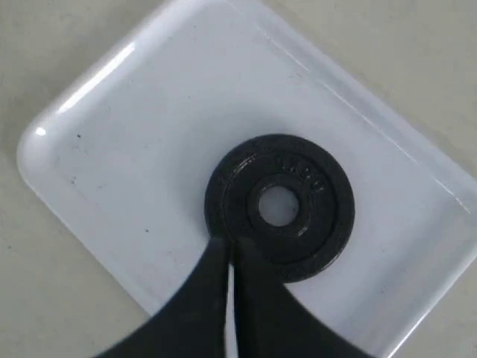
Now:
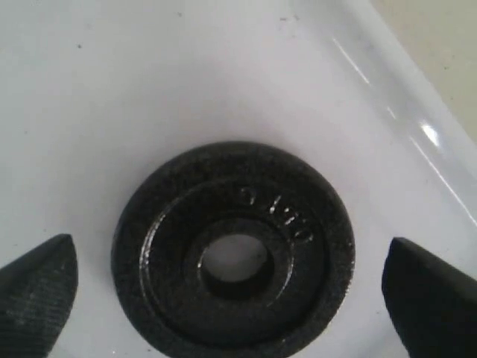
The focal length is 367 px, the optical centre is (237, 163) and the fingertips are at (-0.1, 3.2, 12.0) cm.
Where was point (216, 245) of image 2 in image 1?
[266, 200]
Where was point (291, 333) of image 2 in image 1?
[319, 250]
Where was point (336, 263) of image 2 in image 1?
[341, 198]
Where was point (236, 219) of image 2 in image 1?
[276, 174]
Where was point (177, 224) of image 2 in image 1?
[241, 181]
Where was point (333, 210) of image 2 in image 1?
[334, 166]
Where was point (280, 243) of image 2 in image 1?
[304, 188]
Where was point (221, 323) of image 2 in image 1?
[273, 245]
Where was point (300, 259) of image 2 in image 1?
[318, 202]
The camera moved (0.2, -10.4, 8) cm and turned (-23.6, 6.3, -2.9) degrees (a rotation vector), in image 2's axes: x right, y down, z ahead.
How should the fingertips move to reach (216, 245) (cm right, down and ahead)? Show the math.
In image 1: (266, 200)
Lens distortion: small
With the camera's turn undone = (266, 200) rotated by (23.6, -6.3, 2.9) degrees = (227, 45)
Parallax in y = 45 - 245 = -200 px
Pixels from centre = 45 - 163 = -118 px
Depth = (focal length * move down - pixels from centre * move ahead) / parallax = (367 * (-10.4) - (-118) * 8) / (-200) = (-3816.8 - (-944)) / (-200) = -2872.8 / (-200) = 14.4 cm
Right of the camera = (x - centre x) * depth / focal length = (216 - 237) * 14.4 / 367 = -0.8 cm
Down from the camera = (y - centre y) * depth / focal length = (245 - 163) * 14.4 / 367 = 3.2 cm
Offset = (right, down, depth) - fingertips = (-0.8, 3.2, 14.4) - (-0.1, 3.2, 12.0) = (-0.7, 0.0, 2.4) cm
Between the fingers? no
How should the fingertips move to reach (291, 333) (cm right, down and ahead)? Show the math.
In image 1: (319, 250)
Lens distortion: small
With the camera's turn undone = (319, 250) rotated by (23.6, -6.3, 2.9) degrees = (276, 99)
Parallax in y = 99 - 333 = -234 px
Pixels from centre = 99 - 163 = -64 px
Depth = (focal length * move down - pixels from centre * move ahead) / parallax = (367 * (-10.4) - (-64) * 8) / (-234) = (-3816.8 - (-512)) / (-234) = -3304.8 / (-234) = 14.1 cm
Right of the camera = (x - centre x) * depth / focal length = (291 - 237) * 14.1 / 367 = 2.1 cm
Down from the camera = (y - centre y) * depth / focal length = (333 - 163) * 14.1 / 367 = 6.5 cm
Offset = (right, down, depth) - fingertips = (2.1, 6.5, 14.1) - (-0.1, 3.2, 12.0) = (2.2, 3.3, 2.1) cm
Between the fingers? no
